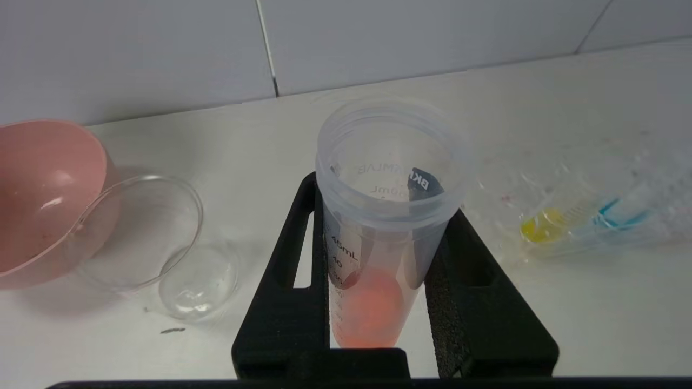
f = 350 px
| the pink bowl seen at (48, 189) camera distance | 33.3 centimeters |
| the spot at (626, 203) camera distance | 28.5 centimeters |
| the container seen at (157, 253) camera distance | 33.1 centimeters |
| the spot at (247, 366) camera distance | 6.4 centimeters |
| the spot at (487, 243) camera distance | 32.3 centimeters |
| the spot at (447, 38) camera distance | 40.1 centimeters |
